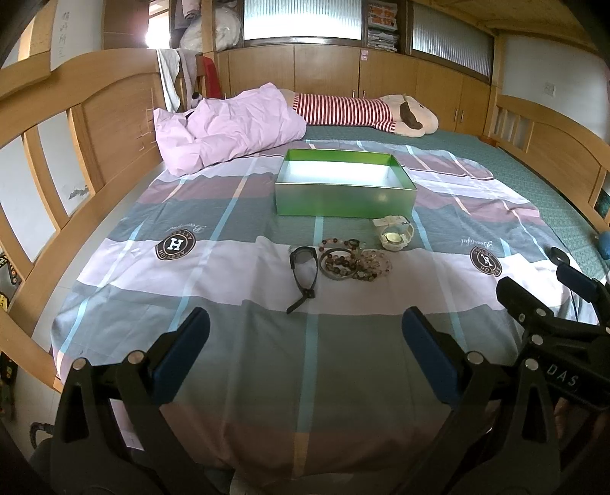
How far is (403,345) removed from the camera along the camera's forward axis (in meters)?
0.253

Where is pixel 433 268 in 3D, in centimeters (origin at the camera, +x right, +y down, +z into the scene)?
(21.5, 4.5, 35.0)

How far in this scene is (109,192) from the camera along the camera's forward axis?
0.436m

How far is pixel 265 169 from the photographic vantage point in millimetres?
638

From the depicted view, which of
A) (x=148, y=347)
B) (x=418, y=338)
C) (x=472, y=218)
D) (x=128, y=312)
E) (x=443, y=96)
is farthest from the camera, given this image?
(x=443, y=96)

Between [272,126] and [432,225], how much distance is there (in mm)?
604

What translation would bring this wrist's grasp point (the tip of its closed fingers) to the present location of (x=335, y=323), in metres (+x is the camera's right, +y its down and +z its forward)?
(0.039, 0.069, 0.153)

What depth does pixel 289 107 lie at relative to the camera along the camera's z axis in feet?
2.612

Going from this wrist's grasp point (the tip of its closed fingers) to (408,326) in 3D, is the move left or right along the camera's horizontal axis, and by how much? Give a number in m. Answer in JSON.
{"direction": "right", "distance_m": 0.050}

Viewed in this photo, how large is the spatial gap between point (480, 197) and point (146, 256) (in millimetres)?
856

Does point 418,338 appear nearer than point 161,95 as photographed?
Yes

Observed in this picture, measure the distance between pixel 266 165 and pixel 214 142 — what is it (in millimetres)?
182

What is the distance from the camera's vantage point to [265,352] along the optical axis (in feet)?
0.823

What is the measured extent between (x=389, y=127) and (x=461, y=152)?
0.380m

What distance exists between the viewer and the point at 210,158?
642 mm

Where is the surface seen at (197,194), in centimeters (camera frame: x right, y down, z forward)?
(-26.8, -11.8, 53.5)

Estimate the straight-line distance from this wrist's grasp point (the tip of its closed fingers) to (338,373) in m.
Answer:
0.156

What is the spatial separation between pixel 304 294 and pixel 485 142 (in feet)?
5.775

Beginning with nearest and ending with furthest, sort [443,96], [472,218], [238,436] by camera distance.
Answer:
[238,436]
[472,218]
[443,96]

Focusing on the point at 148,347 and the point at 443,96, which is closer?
the point at 148,347

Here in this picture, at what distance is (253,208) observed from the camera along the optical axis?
0.484 m

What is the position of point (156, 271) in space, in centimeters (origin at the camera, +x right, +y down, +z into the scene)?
(-25.2, 5.0, 34.0)

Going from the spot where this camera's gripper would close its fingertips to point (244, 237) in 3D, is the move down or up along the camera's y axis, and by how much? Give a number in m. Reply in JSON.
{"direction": "up", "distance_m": 0.044}

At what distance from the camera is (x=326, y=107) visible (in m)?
1.035

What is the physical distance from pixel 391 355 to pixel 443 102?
1.638 metres

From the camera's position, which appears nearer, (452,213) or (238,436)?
(238,436)

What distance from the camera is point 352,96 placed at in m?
1.186
